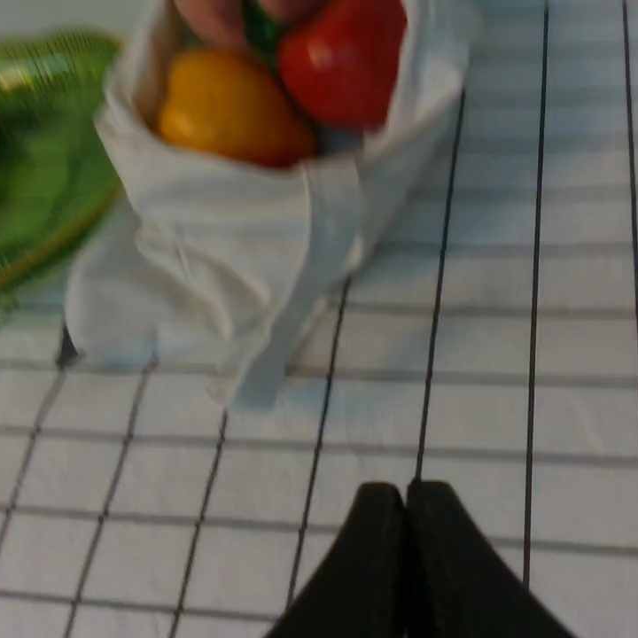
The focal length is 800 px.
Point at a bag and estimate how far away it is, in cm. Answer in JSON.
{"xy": [212, 262], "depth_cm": 41.6}
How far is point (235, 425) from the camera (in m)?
0.389
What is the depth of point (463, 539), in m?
0.096
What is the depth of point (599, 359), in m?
0.375
